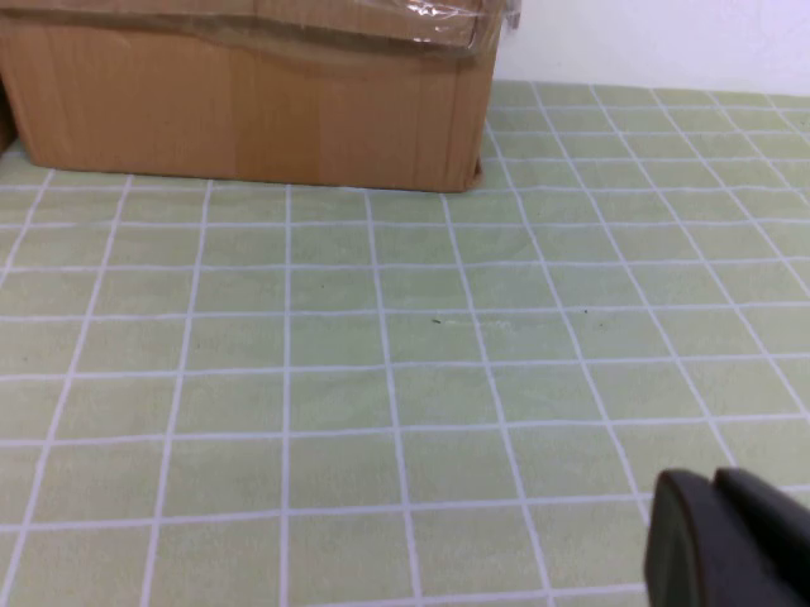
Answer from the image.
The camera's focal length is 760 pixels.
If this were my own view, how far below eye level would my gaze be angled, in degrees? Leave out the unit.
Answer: 40
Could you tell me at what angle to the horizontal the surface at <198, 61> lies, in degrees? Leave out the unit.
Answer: 85
